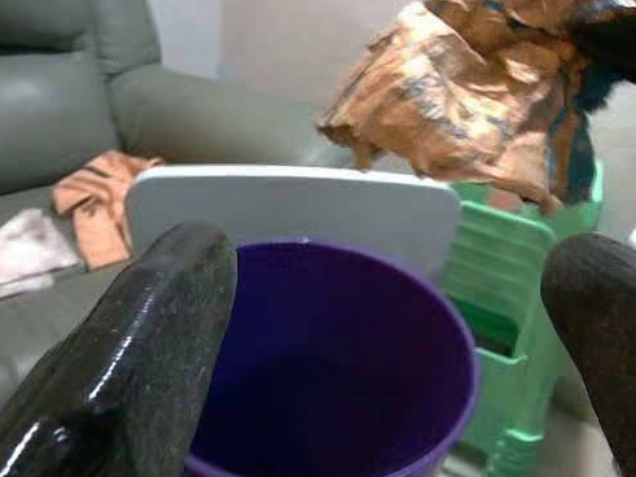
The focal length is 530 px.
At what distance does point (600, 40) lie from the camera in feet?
0.698

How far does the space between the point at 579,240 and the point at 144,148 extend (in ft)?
3.432

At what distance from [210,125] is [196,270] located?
93.2cm

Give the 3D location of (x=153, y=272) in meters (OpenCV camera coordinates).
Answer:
(-0.023, 0.005, 0.076)

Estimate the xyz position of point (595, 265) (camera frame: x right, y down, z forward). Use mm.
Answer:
(47, 5, 85)

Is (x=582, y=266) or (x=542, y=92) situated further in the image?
(x=542, y=92)

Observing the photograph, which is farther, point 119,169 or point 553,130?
point 119,169

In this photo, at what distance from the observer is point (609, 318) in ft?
0.257

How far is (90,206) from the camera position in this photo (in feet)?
2.883

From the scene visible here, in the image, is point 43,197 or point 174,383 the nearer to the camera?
point 174,383

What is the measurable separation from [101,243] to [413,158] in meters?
0.700

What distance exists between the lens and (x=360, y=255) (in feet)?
1.850

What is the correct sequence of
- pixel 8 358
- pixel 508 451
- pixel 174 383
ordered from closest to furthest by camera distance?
pixel 174 383 → pixel 8 358 → pixel 508 451

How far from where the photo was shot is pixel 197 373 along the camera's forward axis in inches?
3.36

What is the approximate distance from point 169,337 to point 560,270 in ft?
0.228

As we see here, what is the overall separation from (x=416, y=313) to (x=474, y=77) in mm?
329

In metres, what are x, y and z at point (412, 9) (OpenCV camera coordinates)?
(0.048, -0.115, 0.255)

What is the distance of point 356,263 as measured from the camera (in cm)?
56.8

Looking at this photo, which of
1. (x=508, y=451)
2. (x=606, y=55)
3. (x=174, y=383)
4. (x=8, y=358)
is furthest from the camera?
(x=508, y=451)

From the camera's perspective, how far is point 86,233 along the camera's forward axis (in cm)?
83.7

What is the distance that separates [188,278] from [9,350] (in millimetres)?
646

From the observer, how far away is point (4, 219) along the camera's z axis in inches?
34.38

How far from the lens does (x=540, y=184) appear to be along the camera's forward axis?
0.227 metres
